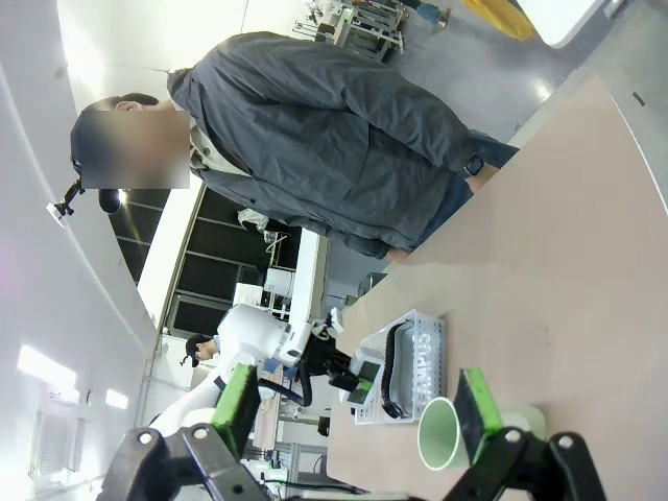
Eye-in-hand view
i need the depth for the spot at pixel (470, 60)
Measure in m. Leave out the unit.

2.36

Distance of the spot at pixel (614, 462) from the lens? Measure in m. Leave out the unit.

0.29

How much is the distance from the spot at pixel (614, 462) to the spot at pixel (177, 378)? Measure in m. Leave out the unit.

6.00

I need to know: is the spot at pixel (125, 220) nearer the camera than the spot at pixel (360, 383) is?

No

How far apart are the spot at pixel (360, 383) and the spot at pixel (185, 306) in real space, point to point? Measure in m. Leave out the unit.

5.56

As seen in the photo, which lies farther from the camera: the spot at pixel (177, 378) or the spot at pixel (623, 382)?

spot at pixel (177, 378)

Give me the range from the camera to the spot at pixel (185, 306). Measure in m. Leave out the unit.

5.72

